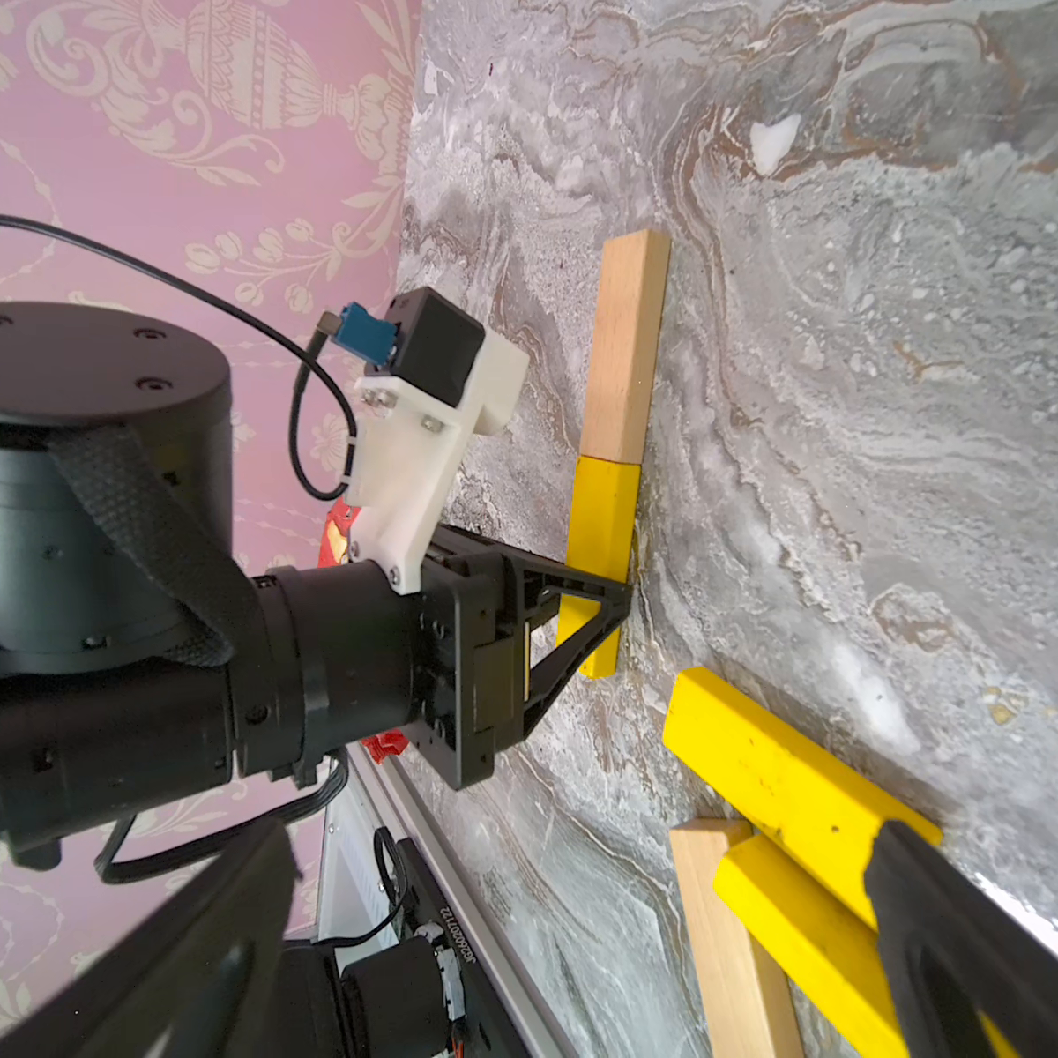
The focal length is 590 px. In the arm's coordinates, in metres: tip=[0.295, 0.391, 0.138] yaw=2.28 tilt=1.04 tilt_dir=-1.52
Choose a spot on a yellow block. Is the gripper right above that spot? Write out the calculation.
Yellow block: pixel (804, 799)
Where the gripper would land: (928, 740)
Error right in the image ≈ -0.030 m
Error up in the image ≈ -0.021 m
Image right, in the arm's axes = (cos(yaw), sin(yaw)) = (cos(2.28), sin(2.28)) = (-0.651, 0.759)
Image up, in the arm's axes = (-sin(yaw), cos(yaw)) = (-0.759, -0.651)
Move = error right · image right + error up · image up = -0.030 · (-0.651, 0.759) + (-0.021) · (-0.759, -0.651) = (0.035, -0.009) m
Goal = tip + move = (0.295, 0.391) + (0.035, -0.009) = (0.330, 0.382) m
Length of the move = √(0.035² + (-0.009)²) = 0.036 m
Lined up (within 0.02 m)? 0.036 ≥ 0.02, so no
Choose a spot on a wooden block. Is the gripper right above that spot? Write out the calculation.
Wooden block: pixel (634, 255)
Where the gripper would land: (928, 740)
Error right in the image ≈ -0.097 m
Error up in the image ≈ 0.166 m
Image right, in the arm's axes = (cos(yaw), sin(yaw)) = (cos(2.28), sin(2.28)) = (-0.651, 0.759)
Image up, in the arm's axes = (-sin(yaw), cos(yaw)) = (-0.759, -0.651)
Move = error right · image right + error up · image up = -0.097 · (-0.651, 0.759) + 0.166 · (-0.759, -0.651) = (-0.063, -0.182) m
Goal = tip + move = (0.295, 0.391) + (-0.063, -0.182) = (0.232, 0.209) m
Length of the move = √((-0.063)² + (-0.182)²) = 0.193 m
Lined up (within 0.02 m)? 0.193 ≥ 0.02, so no
